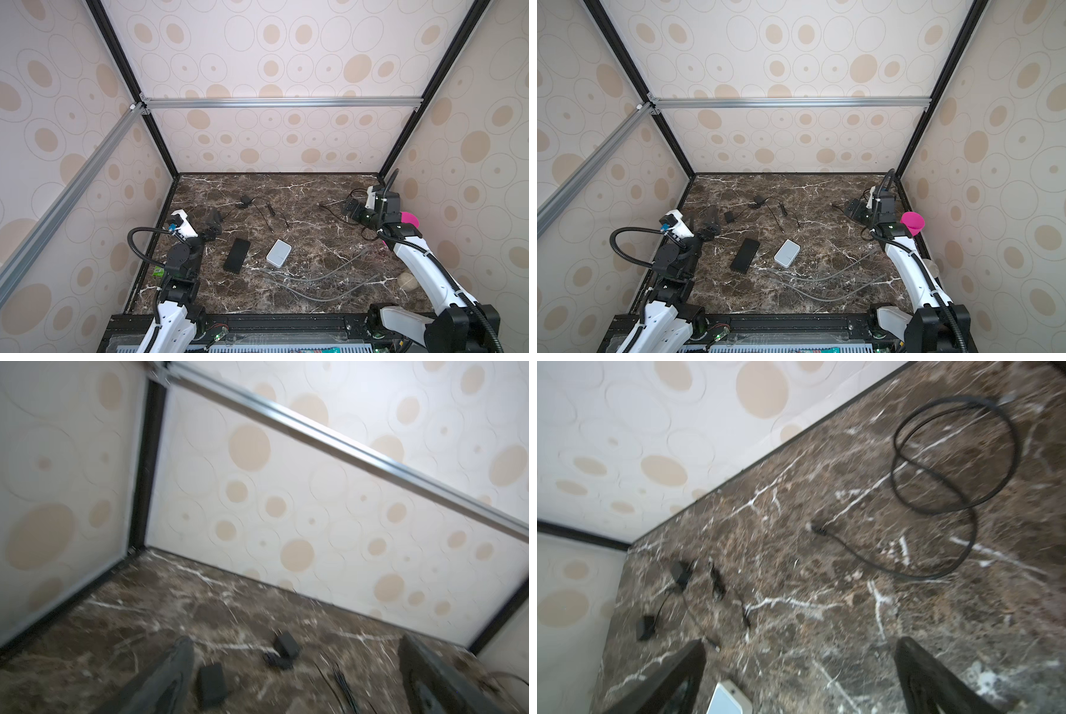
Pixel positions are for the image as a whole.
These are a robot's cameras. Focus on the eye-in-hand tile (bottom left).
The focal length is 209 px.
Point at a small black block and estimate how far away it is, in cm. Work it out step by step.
Pixel: (211, 680)
Opposite edges: (195, 690), (225, 683)
Span in the image = sqrt((225 - 195)^2 + (690 - 683)^2) = 31 px
True span: about 4.4 cm
Depth = focal length * true span / span in the image = 209 * 4.4 / 31 = 29.7 cm
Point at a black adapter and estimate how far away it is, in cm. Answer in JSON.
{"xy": [287, 644], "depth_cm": 42.8}
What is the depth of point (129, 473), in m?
0.49
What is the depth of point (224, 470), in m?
0.54
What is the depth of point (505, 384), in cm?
51.2
